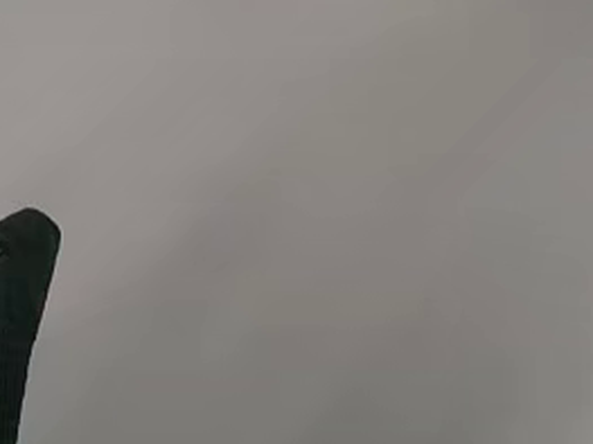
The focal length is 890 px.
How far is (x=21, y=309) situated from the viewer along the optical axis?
3.61 inches

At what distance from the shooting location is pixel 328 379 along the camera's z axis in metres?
0.203

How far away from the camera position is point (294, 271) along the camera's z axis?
217mm

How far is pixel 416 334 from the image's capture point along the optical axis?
8.27 inches

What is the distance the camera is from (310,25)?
260 mm

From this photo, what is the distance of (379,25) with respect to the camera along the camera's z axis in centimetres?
26.4

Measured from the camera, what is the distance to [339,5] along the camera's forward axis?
0.265m
